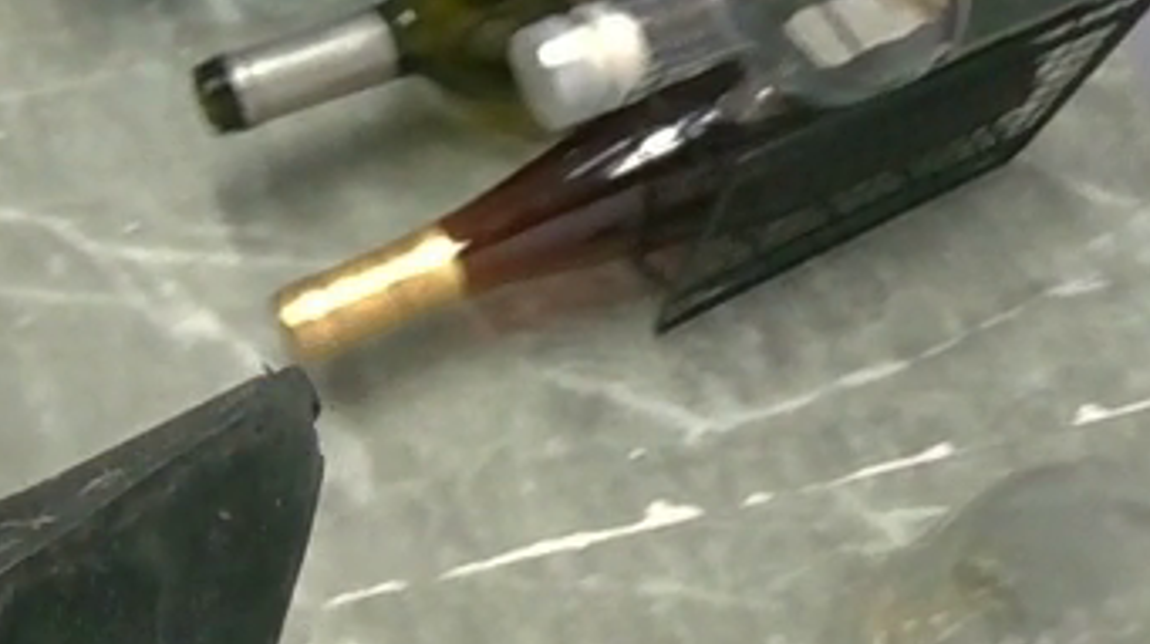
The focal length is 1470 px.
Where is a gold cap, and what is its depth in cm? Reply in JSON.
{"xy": [403, 281], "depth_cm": 52.1}
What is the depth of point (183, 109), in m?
0.580
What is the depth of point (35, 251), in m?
0.542
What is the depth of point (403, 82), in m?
0.610
